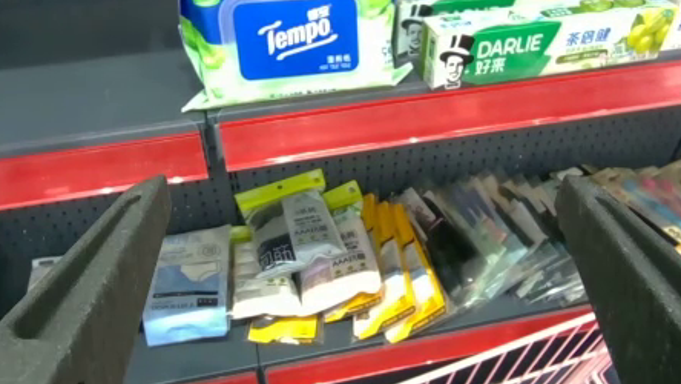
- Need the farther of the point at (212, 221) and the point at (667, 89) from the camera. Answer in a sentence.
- Between the point at (212, 221) and the point at (667, 89), the one lying at greater depth is the point at (212, 221).
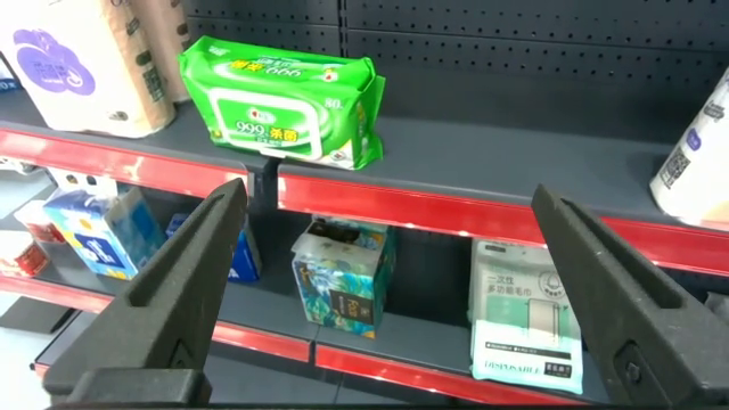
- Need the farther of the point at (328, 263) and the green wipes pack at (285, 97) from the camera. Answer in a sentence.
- Between the point at (328, 263) and the green wipes pack at (285, 97), the one lying at greater depth is the point at (328, 263).
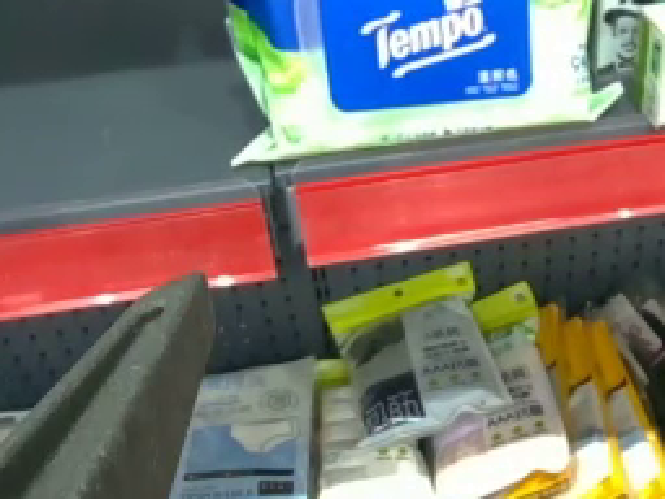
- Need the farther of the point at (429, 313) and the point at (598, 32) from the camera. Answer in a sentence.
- Between the point at (429, 313) and the point at (598, 32), the one lying at greater depth is the point at (429, 313).
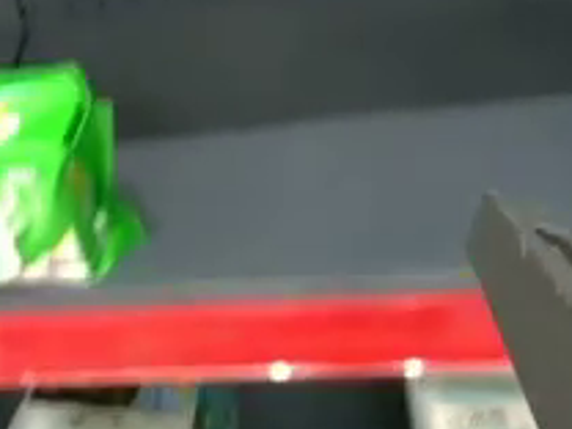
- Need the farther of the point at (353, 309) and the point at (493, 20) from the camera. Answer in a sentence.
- Between the point at (353, 309) and the point at (493, 20), the one lying at greater depth is the point at (493, 20).
